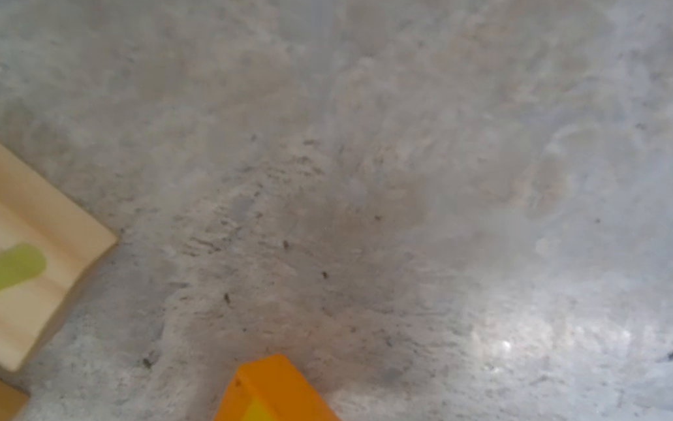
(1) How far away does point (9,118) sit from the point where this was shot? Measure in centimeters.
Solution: 8.0cm.
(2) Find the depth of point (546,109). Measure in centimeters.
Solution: 7.8cm.
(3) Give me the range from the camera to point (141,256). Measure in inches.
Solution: 3.4in.
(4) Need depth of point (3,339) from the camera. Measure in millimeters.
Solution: 77mm.
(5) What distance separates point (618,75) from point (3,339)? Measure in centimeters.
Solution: 11.6cm.
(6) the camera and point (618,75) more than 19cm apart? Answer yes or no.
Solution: No.
